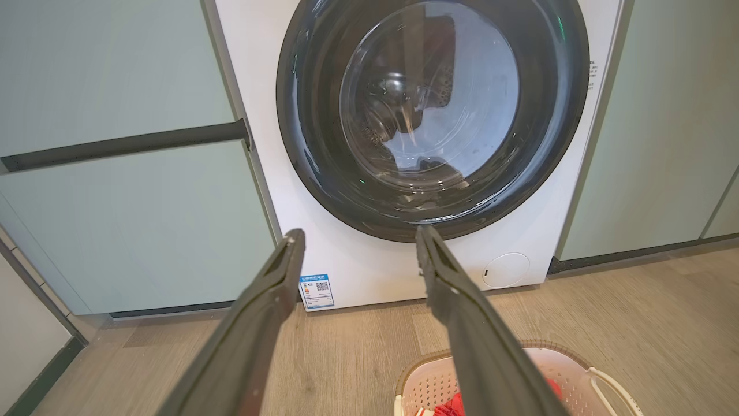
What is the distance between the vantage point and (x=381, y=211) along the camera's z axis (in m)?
0.537

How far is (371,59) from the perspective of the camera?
432 millimetres

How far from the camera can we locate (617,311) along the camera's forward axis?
2.117 feet

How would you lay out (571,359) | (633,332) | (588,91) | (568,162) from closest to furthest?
1. (571,359)
2. (588,91)
3. (568,162)
4. (633,332)

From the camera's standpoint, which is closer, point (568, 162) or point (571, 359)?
point (571, 359)

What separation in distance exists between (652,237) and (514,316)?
16.50 inches

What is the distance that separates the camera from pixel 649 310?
0.635 m

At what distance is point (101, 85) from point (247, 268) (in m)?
0.419

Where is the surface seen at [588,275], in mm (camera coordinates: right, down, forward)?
(596, 205, 750)

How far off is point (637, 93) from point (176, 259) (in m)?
0.976

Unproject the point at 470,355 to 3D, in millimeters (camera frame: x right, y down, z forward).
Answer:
(23, 35, 64)

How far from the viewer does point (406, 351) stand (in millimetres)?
613

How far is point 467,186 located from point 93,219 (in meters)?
0.733

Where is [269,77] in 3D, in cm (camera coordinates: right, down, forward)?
(-14.9, -18.4, 42.3)

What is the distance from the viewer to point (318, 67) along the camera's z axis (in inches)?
15.97

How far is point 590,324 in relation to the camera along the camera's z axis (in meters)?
0.624

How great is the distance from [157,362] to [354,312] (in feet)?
1.593

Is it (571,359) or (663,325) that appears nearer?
(571,359)

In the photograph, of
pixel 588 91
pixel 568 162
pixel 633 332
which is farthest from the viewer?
pixel 633 332

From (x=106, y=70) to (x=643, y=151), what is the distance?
0.981 metres

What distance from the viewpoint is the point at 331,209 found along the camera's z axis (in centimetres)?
51.7

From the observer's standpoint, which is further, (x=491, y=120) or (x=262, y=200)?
(x=262, y=200)

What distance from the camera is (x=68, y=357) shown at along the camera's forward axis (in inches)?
26.07
